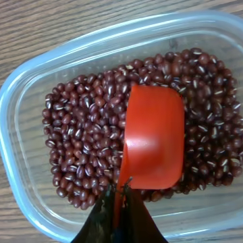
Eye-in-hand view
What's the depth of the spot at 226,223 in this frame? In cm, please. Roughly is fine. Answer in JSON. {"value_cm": 18}
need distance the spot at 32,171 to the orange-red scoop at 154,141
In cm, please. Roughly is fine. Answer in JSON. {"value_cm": 15}
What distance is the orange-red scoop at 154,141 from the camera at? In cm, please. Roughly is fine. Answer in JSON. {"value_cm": 11}
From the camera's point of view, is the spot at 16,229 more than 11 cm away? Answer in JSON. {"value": true}
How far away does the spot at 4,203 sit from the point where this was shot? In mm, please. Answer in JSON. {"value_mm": 226}
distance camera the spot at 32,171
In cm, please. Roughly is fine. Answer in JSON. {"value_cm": 22}
